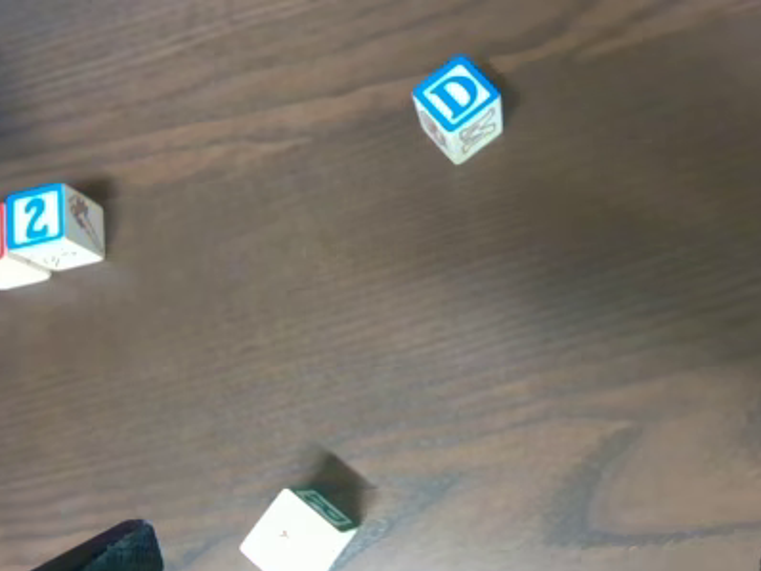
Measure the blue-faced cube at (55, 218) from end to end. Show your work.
True span: about 4.3 cm
Opposite edges: (55, 184), (55, 270)
Span in the image = 270 - 184 = 86 px
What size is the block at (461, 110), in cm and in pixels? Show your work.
True span: about 3.9 cm
Opposite edges: (433, 75), (487, 143)
Span in the image = sqrt((487 - 433)^2 + (143 - 75)^2) = 87 px
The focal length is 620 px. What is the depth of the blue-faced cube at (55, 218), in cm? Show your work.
Distance from the camera = focal length * true span / span in the image = 620 * 4.3 / 86 = 31.0 cm
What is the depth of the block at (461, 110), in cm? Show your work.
Distance from the camera = focal length * true span / span in the image = 620 * 3.9 / 87 = 27.8 cm
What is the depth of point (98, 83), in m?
0.338
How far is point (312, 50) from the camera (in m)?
0.325
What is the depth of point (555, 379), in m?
0.275
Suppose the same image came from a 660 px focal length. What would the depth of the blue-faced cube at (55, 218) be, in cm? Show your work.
Distance from the camera = focal length * true span / span in the image = 660 * 4.3 / 86 = 33.0 cm
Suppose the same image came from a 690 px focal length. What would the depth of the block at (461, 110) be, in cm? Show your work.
Distance from the camera = focal length * true span / span in the image = 690 * 3.9 / 87 = 30.9 cm
